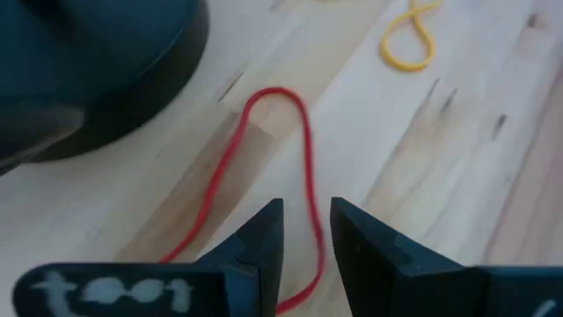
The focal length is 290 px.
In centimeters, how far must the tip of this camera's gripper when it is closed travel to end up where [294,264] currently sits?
2.5

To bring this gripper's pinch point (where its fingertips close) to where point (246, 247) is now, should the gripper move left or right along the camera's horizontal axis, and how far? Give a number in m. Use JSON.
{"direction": "left", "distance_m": 0.019}

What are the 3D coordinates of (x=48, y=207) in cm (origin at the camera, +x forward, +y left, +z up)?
(12.2, 10.2, -2.0)

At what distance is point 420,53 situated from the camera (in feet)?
0.514

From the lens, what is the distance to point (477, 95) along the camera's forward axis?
148mm

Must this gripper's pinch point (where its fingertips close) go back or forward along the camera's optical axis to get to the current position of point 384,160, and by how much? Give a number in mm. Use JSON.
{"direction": "forward", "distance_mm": 24}

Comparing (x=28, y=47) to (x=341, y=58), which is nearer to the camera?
(x=28, y=47)

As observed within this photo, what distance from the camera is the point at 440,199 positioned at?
0.128 m

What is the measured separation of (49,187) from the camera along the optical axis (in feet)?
0.410

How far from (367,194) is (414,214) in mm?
22

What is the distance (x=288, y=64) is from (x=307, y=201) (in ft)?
0.243

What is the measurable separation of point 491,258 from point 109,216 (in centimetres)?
16.4

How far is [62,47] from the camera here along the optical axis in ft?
0.389

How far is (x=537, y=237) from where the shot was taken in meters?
0.123

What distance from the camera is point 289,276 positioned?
0.378 feet

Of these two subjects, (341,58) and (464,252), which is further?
(341,58)

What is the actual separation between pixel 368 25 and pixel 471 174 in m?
0.098

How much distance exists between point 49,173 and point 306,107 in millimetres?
122

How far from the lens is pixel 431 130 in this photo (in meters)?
0.140

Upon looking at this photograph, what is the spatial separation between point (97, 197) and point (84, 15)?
0.081 m

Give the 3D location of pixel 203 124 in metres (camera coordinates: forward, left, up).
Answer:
(0.138, 0.039, 0.018)

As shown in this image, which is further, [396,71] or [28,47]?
[396,71]

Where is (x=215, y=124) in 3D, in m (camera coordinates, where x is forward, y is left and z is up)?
(0.138, 0.033, 0.018)

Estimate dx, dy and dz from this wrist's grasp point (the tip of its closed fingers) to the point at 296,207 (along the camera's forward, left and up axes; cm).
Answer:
(1.6, 0.5, -0.1)

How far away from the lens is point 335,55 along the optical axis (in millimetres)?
154
